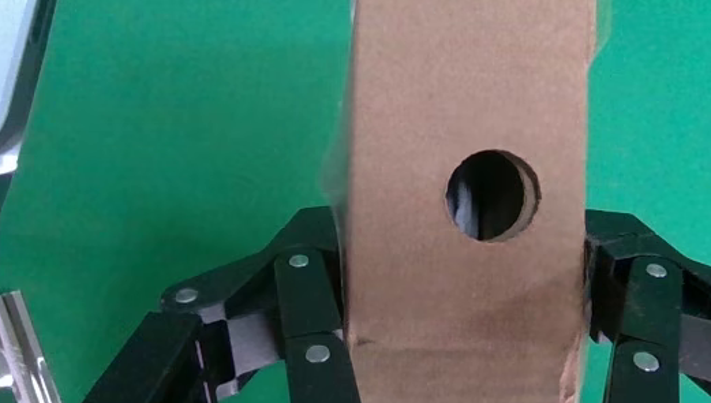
Input: Pixel 663,268 — depth? In millimeters, please. Leave out the unit.
Output: 112
Input: distance camera pixel 216,44
In millimeters, please. Leave out the unit.
Output: 361
Input: What's the depth of pixel 674,49 in this frame? In millimeters, please. Leave out the unit.
Output: 357
Input: Distance of pixel 674,49 relative to pixel 224,66? In millimeters, please. Leave out the unit.
Output: 282
Input: Report the point-to-point distance between pixel 163,70 and pixel 663,268. In millimeters, please. Leave out the unit.
Output: 318
Input: What depth does the camera see pixel 193,140 at? In millimeters, please. Leave out the unit.
Output: 362
